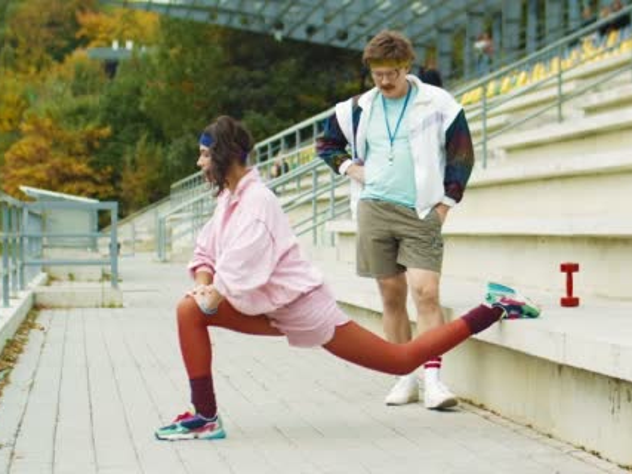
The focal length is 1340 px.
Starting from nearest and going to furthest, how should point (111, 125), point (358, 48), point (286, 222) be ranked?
point (286, 222) → point (358, 48) → point (111, 125)

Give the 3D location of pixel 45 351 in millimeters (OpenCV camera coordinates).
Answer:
(-2025, 858, 10086)

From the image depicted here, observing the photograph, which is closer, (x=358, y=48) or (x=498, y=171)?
(x=498, y=171)

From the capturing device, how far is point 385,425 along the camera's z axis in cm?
639

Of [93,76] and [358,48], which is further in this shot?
[93,76]

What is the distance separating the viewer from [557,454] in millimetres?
5564

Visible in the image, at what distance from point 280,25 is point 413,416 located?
36.3m

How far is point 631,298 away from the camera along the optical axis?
7124 millimetres

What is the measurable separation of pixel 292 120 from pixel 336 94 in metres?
2.05

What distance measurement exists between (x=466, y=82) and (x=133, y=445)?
2794 centimetres

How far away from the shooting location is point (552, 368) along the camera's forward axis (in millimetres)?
5977

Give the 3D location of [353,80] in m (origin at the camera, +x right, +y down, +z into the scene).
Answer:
(1.46, -6.18, 53.17)

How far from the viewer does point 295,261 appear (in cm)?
595

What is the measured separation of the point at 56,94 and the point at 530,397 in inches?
2691

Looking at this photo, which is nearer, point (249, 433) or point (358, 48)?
point (249, 433)

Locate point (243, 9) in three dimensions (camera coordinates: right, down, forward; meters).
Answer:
(-2.20, -6.88, 40.76)

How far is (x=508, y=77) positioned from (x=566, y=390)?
2200cm

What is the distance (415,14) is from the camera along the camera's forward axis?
128 ft

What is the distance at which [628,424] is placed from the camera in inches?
206

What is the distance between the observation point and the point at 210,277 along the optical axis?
20.2 ft

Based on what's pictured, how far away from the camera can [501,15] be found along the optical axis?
125 ft

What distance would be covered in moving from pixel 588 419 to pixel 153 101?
178 feet

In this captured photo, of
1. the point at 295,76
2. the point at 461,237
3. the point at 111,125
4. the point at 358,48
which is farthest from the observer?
the point at 111,125
